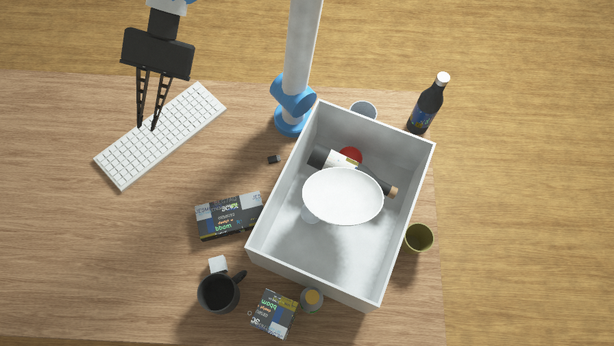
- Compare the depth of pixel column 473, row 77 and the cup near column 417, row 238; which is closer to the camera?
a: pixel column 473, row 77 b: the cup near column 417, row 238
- b
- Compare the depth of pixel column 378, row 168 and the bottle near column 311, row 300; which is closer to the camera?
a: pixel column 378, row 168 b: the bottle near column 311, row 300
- b
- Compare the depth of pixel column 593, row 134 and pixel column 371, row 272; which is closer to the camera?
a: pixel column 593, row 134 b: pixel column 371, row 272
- b
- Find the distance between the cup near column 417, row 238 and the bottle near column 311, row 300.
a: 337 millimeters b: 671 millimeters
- a
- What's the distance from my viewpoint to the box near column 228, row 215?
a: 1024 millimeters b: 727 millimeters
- a
